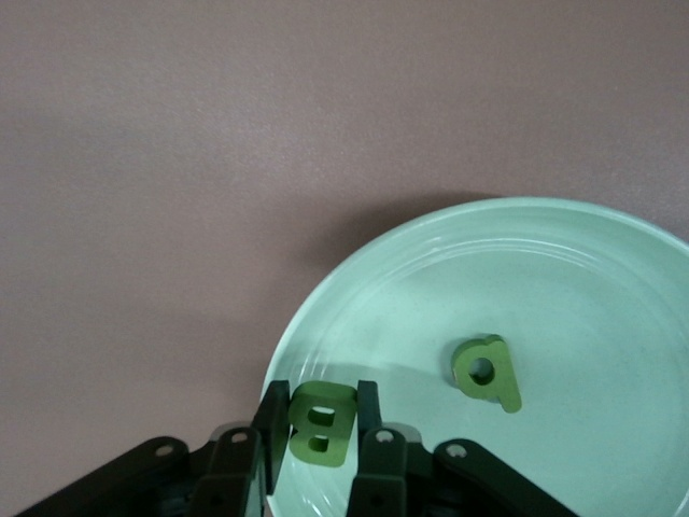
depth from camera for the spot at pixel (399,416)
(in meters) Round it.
Roughly 0.19 m.
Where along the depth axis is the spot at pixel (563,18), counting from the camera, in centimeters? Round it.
Around 16 cm.
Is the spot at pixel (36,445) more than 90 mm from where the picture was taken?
Yes
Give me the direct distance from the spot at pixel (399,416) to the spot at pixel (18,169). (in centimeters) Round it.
Estimated: 20 cm.
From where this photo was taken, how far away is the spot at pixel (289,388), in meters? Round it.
Looks like 0.16 m.
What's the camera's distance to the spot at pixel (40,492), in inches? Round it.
About 8 in.
